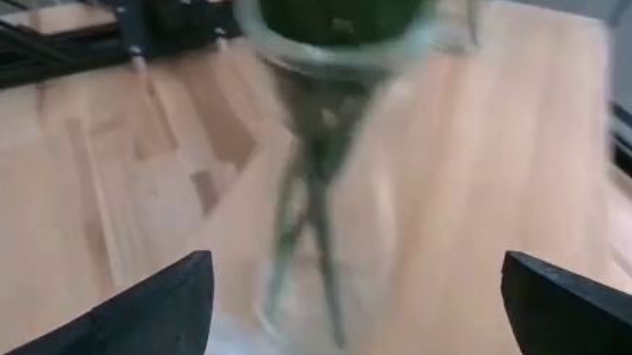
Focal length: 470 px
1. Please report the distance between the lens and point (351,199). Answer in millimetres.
Approximately 255 millimetres.
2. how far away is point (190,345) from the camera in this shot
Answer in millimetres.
Looks like 89 millimetres.
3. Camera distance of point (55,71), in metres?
The depth is 0.571 metres.
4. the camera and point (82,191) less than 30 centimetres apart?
Nope
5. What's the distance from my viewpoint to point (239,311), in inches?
About 8.2 inches from the camera.
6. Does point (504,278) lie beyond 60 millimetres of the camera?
Yep
